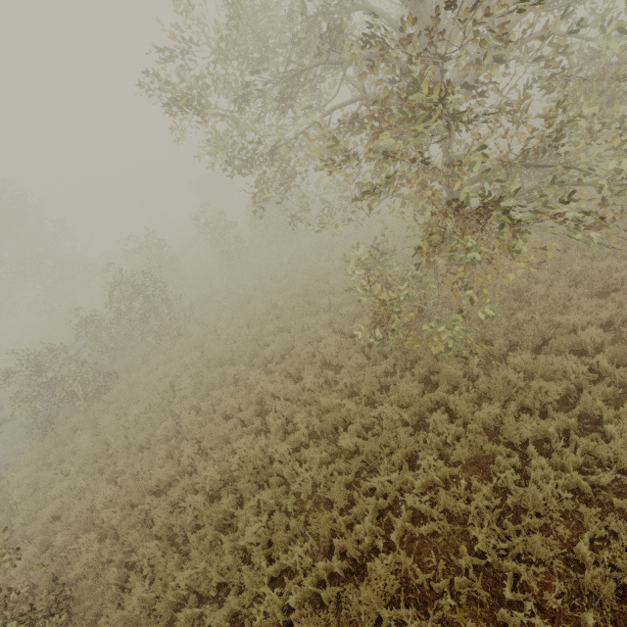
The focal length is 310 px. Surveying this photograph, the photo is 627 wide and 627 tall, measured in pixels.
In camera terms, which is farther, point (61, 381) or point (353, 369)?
point (61, 381)

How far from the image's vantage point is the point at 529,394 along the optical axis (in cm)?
598

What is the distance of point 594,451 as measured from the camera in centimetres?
520

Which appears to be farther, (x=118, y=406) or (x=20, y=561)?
(x=118, y=406)

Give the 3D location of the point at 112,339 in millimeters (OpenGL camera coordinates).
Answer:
(-9783, -1262, -15234)

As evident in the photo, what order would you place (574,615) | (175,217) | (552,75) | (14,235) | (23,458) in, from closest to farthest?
1. (574,615)
2. (552,75)
3. (23,458)
4. (14,235)
5. (175,217)

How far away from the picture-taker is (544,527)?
15.7 feet

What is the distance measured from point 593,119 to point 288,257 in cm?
1467

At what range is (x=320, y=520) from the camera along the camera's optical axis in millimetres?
5496

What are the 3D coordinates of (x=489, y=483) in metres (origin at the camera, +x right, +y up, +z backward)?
(2.90, -2.80, -5.16)

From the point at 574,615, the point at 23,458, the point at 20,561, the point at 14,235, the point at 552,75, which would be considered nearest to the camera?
the point at 574,615

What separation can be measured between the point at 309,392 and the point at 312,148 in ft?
19.8

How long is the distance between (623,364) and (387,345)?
5.01 meters

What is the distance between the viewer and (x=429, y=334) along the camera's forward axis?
5492 mm

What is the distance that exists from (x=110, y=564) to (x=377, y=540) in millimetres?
5591

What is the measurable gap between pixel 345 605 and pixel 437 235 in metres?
5.86

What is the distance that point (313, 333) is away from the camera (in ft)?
35.8

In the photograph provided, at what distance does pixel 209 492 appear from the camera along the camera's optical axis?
24.8 ft

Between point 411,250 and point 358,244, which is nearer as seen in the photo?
point 358,244

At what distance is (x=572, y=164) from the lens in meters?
8.09

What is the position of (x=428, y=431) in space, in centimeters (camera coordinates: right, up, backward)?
(248, -254, -675)

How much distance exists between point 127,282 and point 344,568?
1543 cm

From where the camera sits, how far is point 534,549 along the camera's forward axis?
4500 mm
